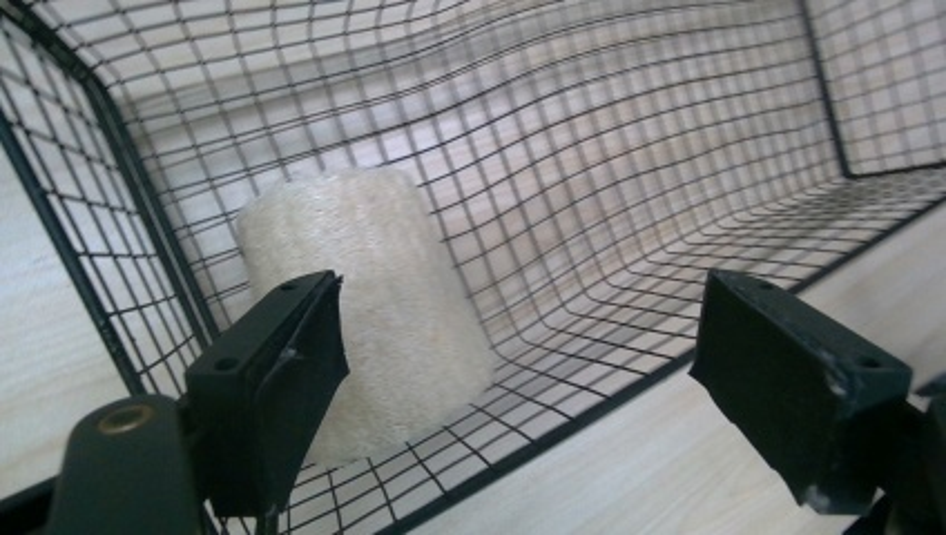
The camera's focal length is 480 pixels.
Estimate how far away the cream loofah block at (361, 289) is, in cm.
13.0
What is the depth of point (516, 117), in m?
0.221
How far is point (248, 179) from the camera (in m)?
0.179
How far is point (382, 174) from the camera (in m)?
0.141
